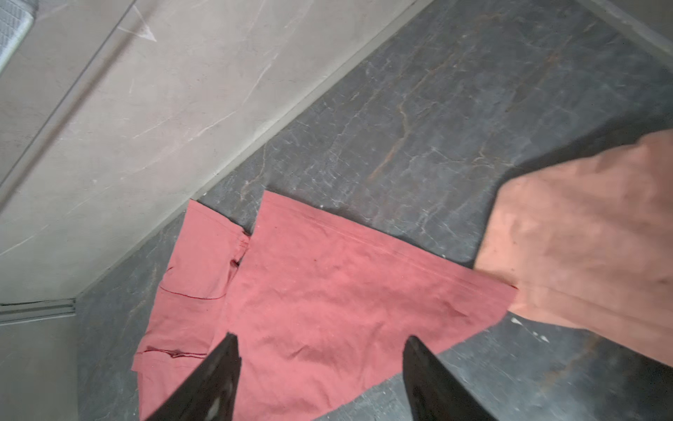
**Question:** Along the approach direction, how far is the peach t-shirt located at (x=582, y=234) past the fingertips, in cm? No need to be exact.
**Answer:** roughly 10 centimeters

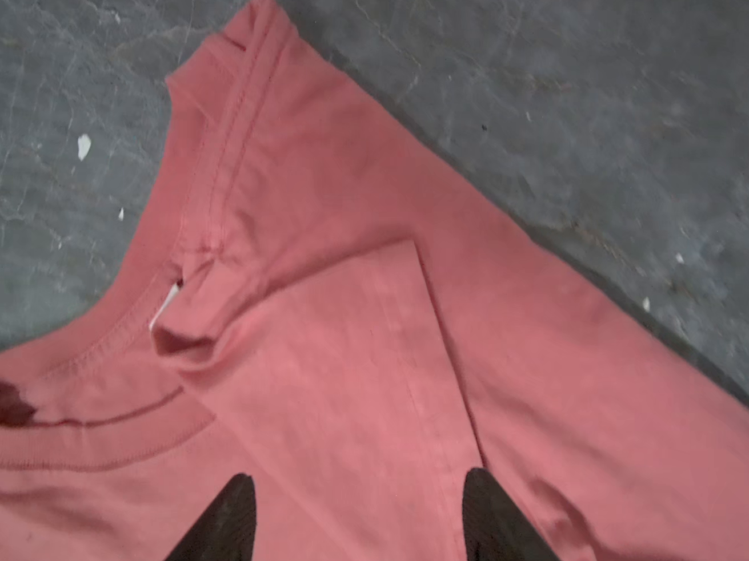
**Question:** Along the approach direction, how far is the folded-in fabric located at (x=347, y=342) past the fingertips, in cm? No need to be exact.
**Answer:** roughly 8 centimeters

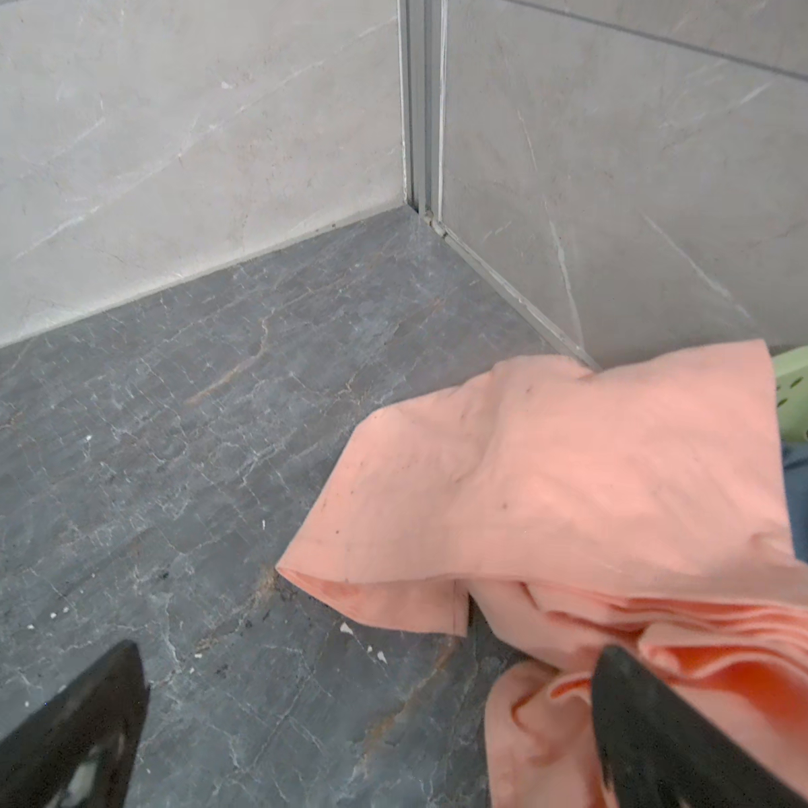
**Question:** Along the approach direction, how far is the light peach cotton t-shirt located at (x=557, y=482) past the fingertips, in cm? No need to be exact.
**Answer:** roughly 9 centimeters

